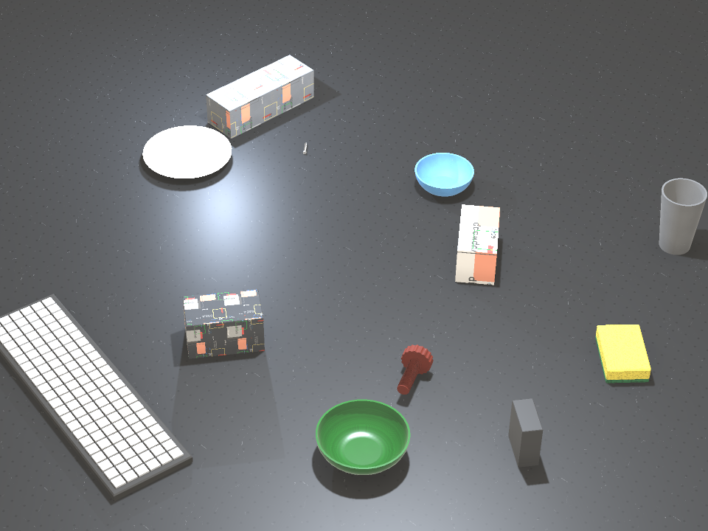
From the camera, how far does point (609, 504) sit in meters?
2.220

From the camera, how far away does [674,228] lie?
2.595m

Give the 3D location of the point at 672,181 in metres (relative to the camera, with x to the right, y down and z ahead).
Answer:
(0.533, -0.141, 2.607)

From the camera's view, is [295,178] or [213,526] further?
[295,178]

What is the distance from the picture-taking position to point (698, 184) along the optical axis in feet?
8.531

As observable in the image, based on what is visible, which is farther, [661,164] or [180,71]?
[180,71]

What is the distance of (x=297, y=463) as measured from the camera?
227.3 cm

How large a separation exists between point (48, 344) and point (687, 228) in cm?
106.0

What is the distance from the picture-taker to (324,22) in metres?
3.183

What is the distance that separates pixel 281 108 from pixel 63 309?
2.144ft

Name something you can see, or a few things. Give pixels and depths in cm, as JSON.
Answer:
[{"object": "bowl", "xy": [363, 436], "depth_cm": 230.8}, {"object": "bolt", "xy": [414, 366], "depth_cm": 238.1}]

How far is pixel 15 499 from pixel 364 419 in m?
0.518

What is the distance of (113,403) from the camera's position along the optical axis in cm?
233.7

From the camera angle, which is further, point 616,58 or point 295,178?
point 616,58

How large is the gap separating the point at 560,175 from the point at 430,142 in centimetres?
24.9

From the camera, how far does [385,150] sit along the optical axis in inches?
112.31

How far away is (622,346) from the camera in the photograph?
2.426m

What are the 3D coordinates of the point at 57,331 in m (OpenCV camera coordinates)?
(-0.466, 0.104, 2.455)
